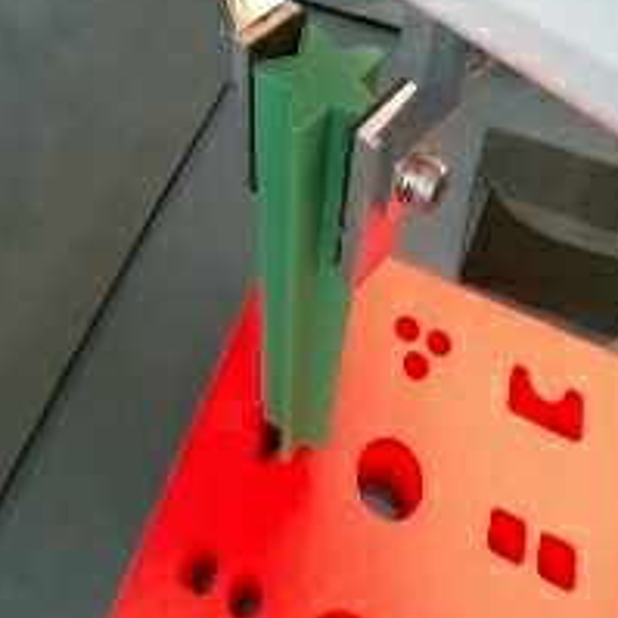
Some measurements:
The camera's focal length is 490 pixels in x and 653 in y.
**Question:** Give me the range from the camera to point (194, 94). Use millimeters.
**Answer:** Approximately 445 millimeters.

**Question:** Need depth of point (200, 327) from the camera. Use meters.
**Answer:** Maybe 0.358 meters.

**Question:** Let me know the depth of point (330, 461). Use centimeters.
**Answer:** The depth is 26.7 centimeters.

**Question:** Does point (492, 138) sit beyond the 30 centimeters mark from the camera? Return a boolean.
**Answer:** True

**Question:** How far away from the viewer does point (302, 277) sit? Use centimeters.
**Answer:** That's 15.3 centimeters.

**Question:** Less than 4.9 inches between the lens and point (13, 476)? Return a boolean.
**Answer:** False

